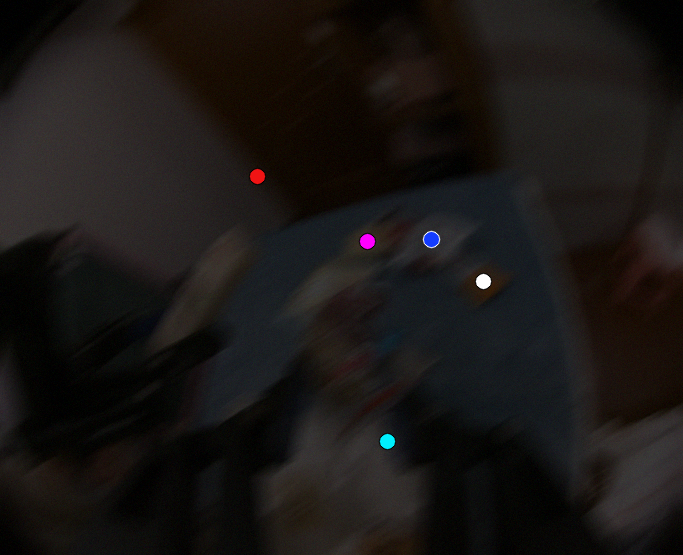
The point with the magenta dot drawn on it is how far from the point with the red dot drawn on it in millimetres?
1422 millimeters

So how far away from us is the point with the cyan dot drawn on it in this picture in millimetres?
292 millimeters

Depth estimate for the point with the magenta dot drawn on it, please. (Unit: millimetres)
447 millimeters

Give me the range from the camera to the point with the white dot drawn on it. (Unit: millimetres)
319 millimeters

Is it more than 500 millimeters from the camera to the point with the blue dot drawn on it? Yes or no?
no

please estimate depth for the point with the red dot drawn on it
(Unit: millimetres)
1539 millimeters

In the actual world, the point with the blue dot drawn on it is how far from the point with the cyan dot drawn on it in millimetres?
272 millimeters

